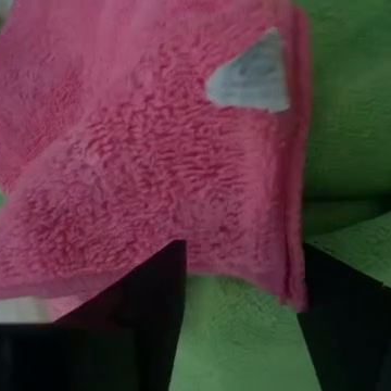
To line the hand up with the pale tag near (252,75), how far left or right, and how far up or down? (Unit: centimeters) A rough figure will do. Right by 0 centimeters, then up by 5 centimeters.
